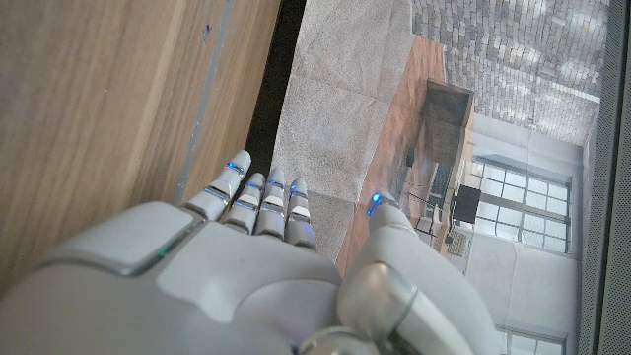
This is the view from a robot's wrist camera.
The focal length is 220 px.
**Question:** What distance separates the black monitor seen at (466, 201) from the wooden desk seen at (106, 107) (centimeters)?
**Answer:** 61.1

